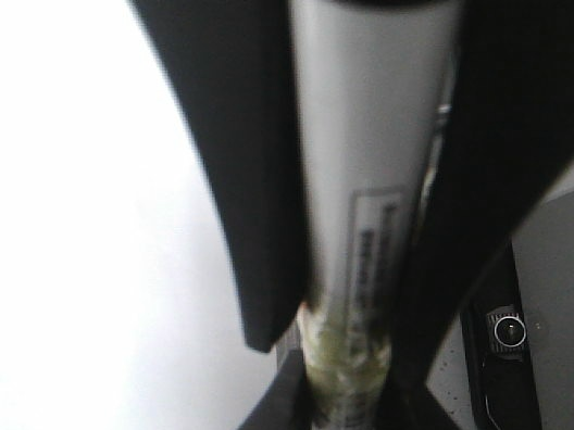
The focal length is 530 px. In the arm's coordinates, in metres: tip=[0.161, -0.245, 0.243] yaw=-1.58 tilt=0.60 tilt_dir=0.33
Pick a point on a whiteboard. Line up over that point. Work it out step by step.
Whiteboard: pixel (110, 272)
Going straight down, the gripper lands at: (346, 391)
Gap right in the picture: about -0.111 m
Gap up in the picture: about 0.036 m
Picture right, in the arm's axes = (cos(yaw), sin(yaw)) = (cos(-1.58), sin(-1.58)) = (-0.009, -1.000)
Picture up, in the arm's axes = (-sin(yaw), cos(yaw)) = (1.000, -0.009)
Move = gap right * picture right + gap up * picture up = -0.111 * (-0.009, -1.000) + 0.036 * (1.000, -0.009) = (0.037, 0.111) m
New position = tip + move = (0.161, -0.245) + (0.037, 0.111) = (0.198, -0.134) m
Distance to move = sqrt(0.037^2 + 0.111^2) = 0.117 m
Lined up already (within 0.02 m)? 0.117 >= 0.02, so no
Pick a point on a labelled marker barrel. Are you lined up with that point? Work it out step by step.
Labelled marker barrel: pixel (364, 195)
Going straight down, the gripper lands at: (346, 391)
Gap right in the picture: about 0.013 m
Gap up in the picture: about 0.026 m
Picture right, in the arm's axes = (cos(yaw), sin(yaw)) = (cos(-1.58), sin(-1.58)) = (-0.009, -1.000)
Picture up, in the arm's axes = (-sin(yaw), cos(yaw)) = (1.000, -0.009)
Move = gap right * picture right + gap up * picture up = 0.013 * (-0.009, -1.000) + 0.026 * (1.000, -0.009) = (0.026, -0.013) m
New position = tip + move = (0.161, -0.245) + (0.026, -0.013) = (0.187, -0.258) m
Distance to move = sqrt(0.026^2 + (-0.013)^2) = 0.029 m
Lined up (within 0.02 m)? 0.029 >= 0.02, so no
